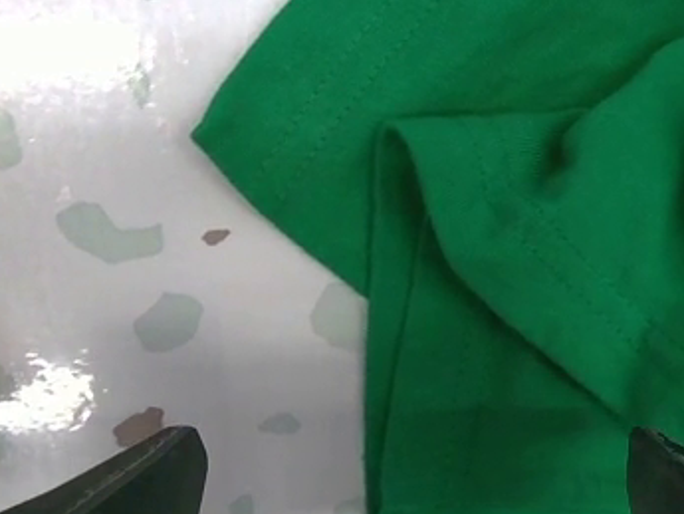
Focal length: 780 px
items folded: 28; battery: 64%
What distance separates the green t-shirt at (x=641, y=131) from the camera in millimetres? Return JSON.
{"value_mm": 146}
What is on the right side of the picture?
It is a folded piece of green cloth with visible stitching.
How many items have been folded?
28 items
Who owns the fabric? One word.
Unknown
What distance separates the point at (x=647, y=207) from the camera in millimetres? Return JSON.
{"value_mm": 146}
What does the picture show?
A piece of green fabric lies loosely folded on a shiny white surface with grey-green and brown patches, with dark gripper tips at the bottom corners.
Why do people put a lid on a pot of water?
A lid traps heat, so the water boils sooner.
